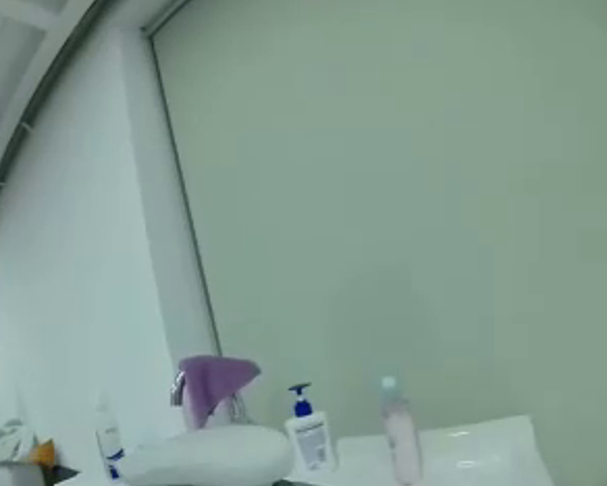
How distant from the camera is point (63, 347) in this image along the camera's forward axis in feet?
3.43

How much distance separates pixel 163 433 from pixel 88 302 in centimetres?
58.4

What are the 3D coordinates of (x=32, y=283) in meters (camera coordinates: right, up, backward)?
(-1.408, -0.133, -1.266)

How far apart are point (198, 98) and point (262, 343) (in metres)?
0.89

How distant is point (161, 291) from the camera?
819 mm

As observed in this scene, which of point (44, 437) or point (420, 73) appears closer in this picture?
point (420, 73)

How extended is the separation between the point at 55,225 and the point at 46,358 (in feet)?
2.17

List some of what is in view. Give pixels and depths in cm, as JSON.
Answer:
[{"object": "purple-draped tap", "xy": [217, 383], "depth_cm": 52.3}, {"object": "pinkish bottle", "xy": [400, 433], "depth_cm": 42.2}, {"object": "pump bottle", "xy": [310, 428], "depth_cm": 47.5}]

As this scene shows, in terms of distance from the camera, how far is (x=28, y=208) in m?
1.39

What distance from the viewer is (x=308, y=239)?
0.84 metres

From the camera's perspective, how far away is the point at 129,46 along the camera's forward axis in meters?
1.16

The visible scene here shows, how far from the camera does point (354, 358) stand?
2.421 feet

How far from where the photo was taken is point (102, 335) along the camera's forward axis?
90.9 centimetres

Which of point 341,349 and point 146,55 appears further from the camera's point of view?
point 146,55

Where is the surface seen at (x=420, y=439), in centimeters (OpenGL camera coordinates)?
(21.7, -31.9, -46.3)

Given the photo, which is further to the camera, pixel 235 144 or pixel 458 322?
pixel 235 144

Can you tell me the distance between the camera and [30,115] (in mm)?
1528

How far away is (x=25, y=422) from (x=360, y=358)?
2.11 meters
